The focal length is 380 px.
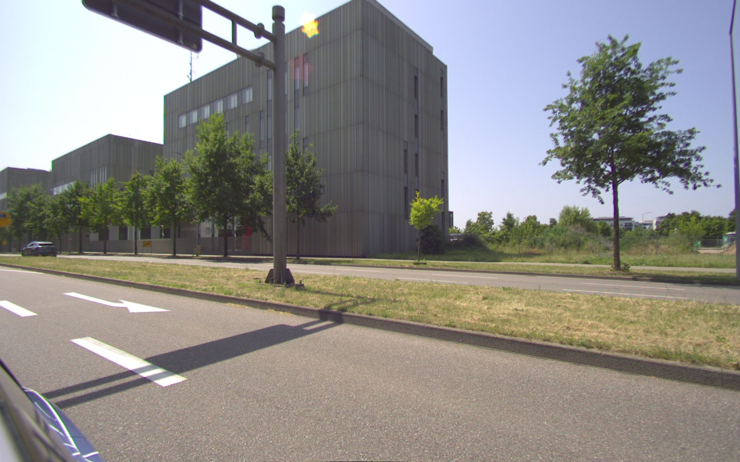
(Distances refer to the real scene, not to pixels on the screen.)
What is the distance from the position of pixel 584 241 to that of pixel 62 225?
260 feet

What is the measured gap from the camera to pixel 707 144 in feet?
48.2

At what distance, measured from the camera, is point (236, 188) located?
3391cm

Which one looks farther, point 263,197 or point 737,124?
point 263,197

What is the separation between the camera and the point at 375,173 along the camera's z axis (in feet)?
120

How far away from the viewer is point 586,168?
56.0 ft

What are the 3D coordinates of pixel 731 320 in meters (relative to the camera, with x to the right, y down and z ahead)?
(5.24, 1.25, 5.49)

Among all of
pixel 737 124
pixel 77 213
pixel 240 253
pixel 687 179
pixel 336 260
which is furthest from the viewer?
pixel 77 213

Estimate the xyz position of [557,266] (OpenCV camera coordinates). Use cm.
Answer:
(1075, 199, 2146)

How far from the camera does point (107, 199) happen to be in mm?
54435

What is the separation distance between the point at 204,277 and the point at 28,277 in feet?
30.2

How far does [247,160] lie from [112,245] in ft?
154

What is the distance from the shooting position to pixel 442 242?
117 feet

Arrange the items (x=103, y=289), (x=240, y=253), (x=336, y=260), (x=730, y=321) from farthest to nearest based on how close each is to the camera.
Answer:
(x=240, y=253) > (x=336, y=260) > (x=103, y=289) > (x=730, y=321)

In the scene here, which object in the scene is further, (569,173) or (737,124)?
(569,173)

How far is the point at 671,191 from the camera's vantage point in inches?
662

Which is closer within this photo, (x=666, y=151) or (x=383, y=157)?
(x=666, y=151)

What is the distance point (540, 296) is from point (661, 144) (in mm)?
12456

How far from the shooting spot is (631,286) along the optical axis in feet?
41.9

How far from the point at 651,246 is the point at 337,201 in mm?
32882

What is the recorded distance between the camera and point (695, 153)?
15240mm

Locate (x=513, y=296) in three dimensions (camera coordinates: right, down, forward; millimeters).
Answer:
(3016, 1310, 7755)

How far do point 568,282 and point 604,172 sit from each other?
6694 mm
